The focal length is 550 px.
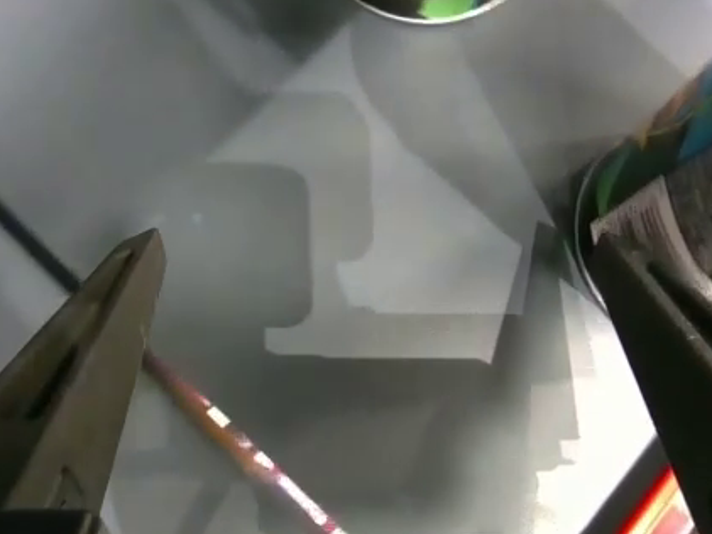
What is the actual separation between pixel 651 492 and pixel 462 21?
5.71 inches

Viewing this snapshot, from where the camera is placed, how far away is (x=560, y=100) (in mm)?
170

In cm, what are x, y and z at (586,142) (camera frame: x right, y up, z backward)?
(6.7, 3.6, -16.6)

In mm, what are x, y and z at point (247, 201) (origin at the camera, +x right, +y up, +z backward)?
(-32, 19, -162)

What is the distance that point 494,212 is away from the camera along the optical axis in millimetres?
162

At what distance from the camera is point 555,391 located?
15.0 cm

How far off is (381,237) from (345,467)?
0.063 meters

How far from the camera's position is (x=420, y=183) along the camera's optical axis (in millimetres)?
164

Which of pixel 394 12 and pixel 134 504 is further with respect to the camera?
pixel 394 12

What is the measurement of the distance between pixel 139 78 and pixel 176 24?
2.1 cm

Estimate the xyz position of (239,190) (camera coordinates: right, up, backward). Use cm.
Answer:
(-3.4, 2.2, -16.3)

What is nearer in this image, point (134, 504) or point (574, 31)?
point (134, 504)

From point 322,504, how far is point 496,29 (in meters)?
0.148

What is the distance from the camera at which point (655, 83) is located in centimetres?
17.0

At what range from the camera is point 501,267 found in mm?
158

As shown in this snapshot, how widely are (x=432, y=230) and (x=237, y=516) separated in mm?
93

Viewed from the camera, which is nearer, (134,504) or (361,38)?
(134,504)

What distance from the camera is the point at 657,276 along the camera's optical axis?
113mm

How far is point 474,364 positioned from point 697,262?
0.200ft

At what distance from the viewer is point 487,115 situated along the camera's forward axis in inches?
6.64

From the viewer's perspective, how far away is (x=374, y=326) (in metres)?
0.154
